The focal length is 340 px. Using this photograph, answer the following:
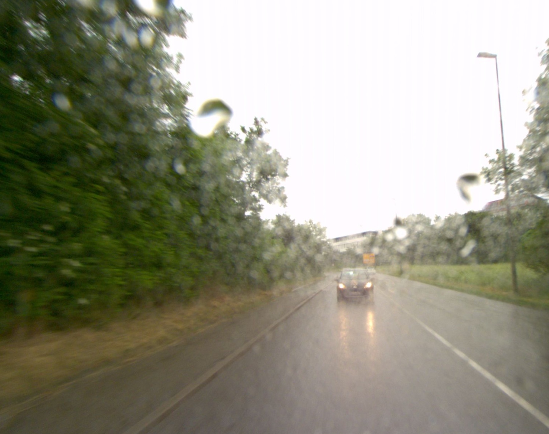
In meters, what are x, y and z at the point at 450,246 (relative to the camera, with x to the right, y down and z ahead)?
(31.91, 4.91, 55.89)

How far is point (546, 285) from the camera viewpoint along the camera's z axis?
35.9ft

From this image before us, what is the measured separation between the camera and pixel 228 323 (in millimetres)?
11391

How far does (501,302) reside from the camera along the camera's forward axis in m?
10.9

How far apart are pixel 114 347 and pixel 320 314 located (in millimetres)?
6501

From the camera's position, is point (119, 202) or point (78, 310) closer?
point (78, 310)

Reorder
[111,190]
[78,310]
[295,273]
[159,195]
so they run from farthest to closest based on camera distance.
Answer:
[295,273]
[159,195]
[111,190]
[78,310]

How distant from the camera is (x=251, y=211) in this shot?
2145 cm

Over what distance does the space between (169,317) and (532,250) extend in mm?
12928

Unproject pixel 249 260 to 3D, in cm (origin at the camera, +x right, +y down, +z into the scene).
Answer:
(-118, 232, 1845)

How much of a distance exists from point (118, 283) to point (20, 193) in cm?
250

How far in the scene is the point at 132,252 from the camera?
8927 mm

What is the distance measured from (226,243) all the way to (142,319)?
5516 mm

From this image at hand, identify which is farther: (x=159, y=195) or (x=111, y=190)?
(x=159, y=195)

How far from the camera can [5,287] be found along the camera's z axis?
20.1 feet

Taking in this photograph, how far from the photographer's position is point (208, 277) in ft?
46.0

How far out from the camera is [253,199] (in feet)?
64.2

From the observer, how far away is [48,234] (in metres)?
7.90

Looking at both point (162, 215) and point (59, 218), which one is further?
point (162, 215)

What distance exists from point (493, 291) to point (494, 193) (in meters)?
5.05

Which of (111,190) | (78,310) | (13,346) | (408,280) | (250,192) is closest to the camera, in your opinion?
(13,346)

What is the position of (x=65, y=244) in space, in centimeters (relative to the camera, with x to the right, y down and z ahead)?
(-400, 63, 781)

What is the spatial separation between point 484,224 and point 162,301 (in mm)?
55481
